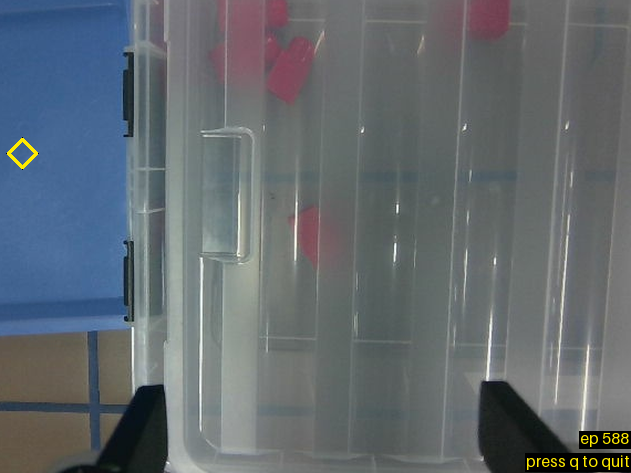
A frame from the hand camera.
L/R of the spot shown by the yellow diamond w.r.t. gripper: Left
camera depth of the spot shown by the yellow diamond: 496 mm
